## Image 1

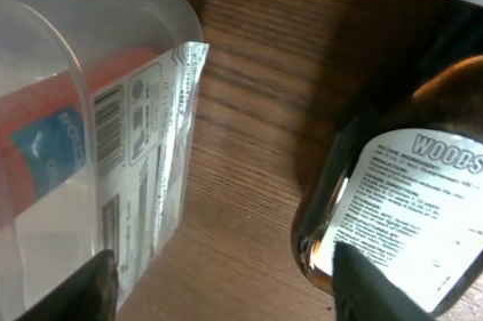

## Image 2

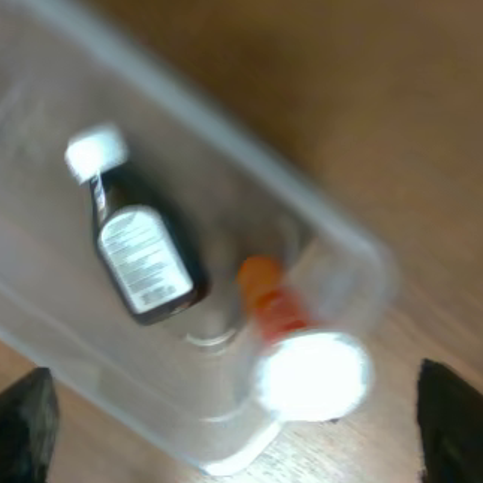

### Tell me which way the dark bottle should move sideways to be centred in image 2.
Right

